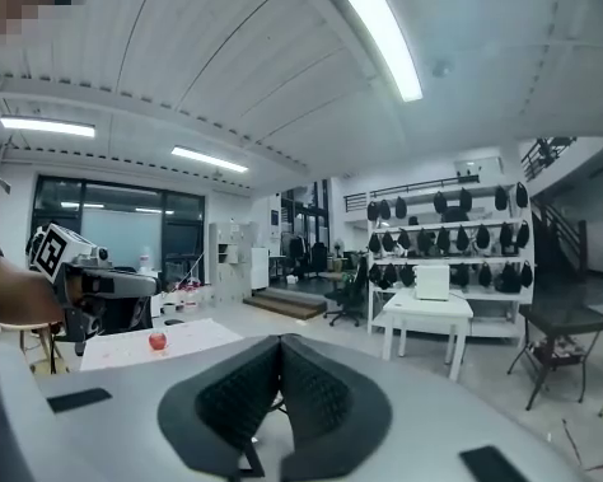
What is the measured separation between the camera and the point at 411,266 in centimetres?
225.9

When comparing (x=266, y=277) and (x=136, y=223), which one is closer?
(x=136, y=223)

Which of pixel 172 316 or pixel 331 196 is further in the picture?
pixel 331 196

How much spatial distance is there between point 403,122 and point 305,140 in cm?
146.8

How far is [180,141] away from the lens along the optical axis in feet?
7.95

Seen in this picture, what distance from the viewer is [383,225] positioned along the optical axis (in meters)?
2.67

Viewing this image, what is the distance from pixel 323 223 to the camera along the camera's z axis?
272.88 inches

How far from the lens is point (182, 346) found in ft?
2.36

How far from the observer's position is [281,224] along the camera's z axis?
580.7cm

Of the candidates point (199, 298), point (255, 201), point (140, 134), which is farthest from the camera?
point (255, 201)

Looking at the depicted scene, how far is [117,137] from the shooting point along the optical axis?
1.89 metres

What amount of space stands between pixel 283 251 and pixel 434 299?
15.944ft

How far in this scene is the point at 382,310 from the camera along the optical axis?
2.86 meters

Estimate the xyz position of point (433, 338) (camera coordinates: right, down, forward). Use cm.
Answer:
(170.7, 123.2, 208.0)

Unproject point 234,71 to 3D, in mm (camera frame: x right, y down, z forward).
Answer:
(-600, -1639, 1426)

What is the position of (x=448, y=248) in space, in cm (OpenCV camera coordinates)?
(173.1, 8.4, 200.4)

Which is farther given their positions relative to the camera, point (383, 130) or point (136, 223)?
point (136, 223)

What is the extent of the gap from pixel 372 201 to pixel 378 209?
141 mm

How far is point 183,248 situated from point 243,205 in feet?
6.32

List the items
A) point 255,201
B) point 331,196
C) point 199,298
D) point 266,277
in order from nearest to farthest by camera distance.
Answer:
point 199,298 < point 266,277 < point 255,201 < point 331,196

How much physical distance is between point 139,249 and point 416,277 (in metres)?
4.47

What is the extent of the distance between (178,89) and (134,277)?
7.686ft

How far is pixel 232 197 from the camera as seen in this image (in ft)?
15.36
